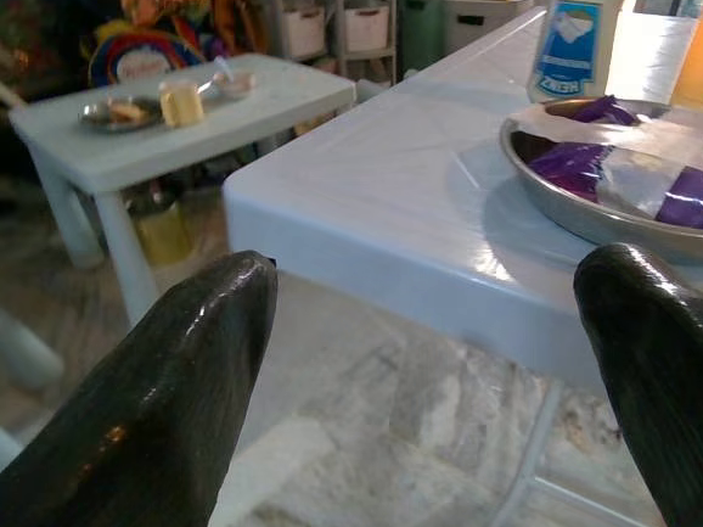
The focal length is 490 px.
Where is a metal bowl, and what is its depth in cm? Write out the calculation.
Location: (95, 115)
Edges: (79, 118), (160, 111)
Apparent span = √((160 − 79)² + (118 − 111)²) = 81 px
Physical span ≈ 17.1 cm
Distance = focal length × physical span ÷ apparent span = 490 × 17.1 ÷ 81 = 103.4 cm
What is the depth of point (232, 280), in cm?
8.1
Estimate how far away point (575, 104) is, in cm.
30.0
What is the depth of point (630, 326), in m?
0.081
